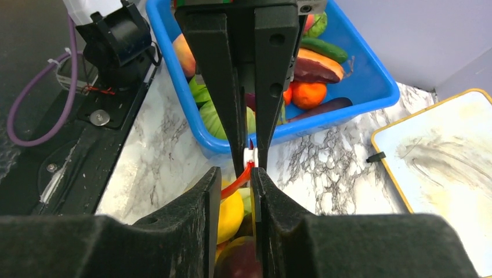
Input: Does the end effector need a leftward or rightward shift to align with the tub at <371, 87>?
Output: right
Input: How far must I push the gripper forward so the fingertips line up with the tub at <371, 87>, in millimeters? Number only.
Output: 313
